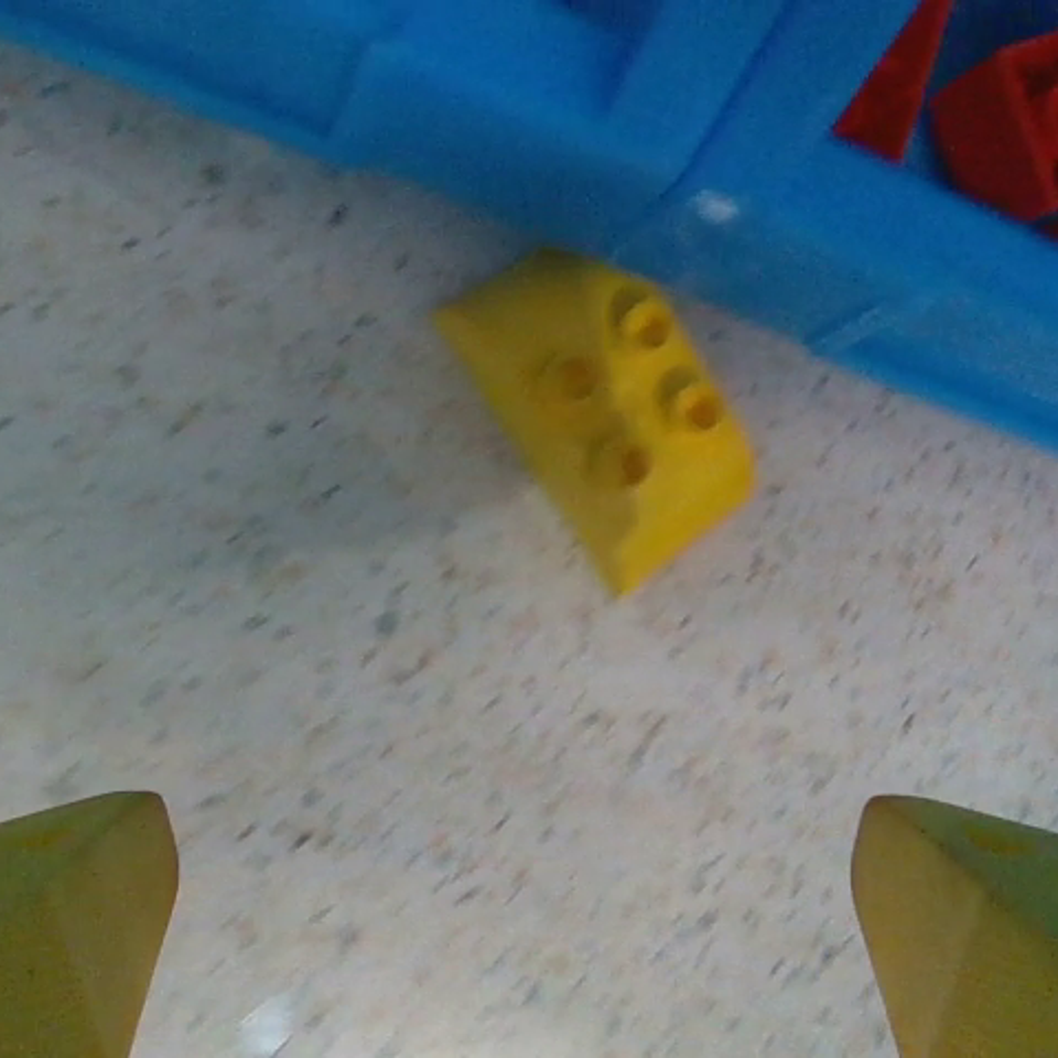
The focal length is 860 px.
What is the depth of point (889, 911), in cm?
8.5
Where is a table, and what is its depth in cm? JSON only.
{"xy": [124, 505], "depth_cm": 14.2}
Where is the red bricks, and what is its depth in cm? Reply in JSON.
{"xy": [1050, 111], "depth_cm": 16.8}
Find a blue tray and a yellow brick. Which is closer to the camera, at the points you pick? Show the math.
Blue tray: at (519, 133), depth: about 10.8 cm
Yellow brick: at (607, 419), depth: about 14.5 cm
Depths: 10.8 < 14.5
Answer: blue tray
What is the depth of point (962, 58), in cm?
18.8
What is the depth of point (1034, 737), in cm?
18.9
